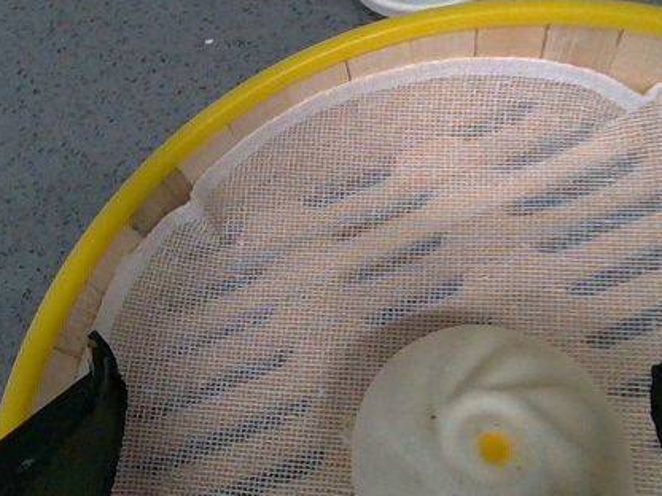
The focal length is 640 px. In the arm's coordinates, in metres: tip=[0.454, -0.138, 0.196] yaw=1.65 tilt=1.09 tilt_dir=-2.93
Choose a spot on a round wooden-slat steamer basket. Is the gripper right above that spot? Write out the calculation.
Round wooden-slat steamer basket: at (645, 46)
Going straight down, the gripper lands at: (399, 433)
Offset right in the image ≈ 0.066 m
Offset up in the image ≈ 0.090 m
Image right, in the arm's axes = (cos(yaw), sin(yaw)) = (cos(1.65), sin(1.65)) = (-0.079, 0.997)
Image up, in the arm's axes = (-sin(yaw), cos(yaw)) = (-0.997, -0.079)
Move = offset right * image right + offset up * image up = 0.066 * (-0.079, 0.997) + 0.090 * (-0.997, -0.079) = (-0.095, 0.059) m
Target = tip + move = (0.454, -0.138) + (-0.095, 0.059) = (0.359, -0.079) m
Length of the move = sqrt((-0.095)^2 + 0.059^2) = 0.112 m
Lined up (within 0.02 m)? 0.112 >= 0.02, so no
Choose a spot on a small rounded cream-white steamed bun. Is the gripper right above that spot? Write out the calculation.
Small rounded cream-white steamed bun: at (492, 468)
Going straight down, the gripper lands at: (399, 433)
Offset right in the image ≈ 0.017 m
Offset up in the image ≈ -0.007 m
Image right, in the arm's axes = (cos(yaw), sin(yaw)) = (cos(1.65), sin(1.65)) = (-0.079, 0.997)
Image up, in the arm's axes = (-sin(yaw), cos(yaw)) = (-0.997, -0.079)
Move = offset right * image right + offset up * image up = 0.017 * (-0.079, 0.997) + (-0.007) * (-0.997, -0.079) = (0.006, 0.018) m
Target = tip + move = (0.454, -0.138) + (0.006, 0.018) = (0.460, -0.120) m
Length of the move = sqrt(0.006^2 + 0.018^2) = 0.019 m
Lined up (within 0.02 m)? 0.019 < 0.02, so yes
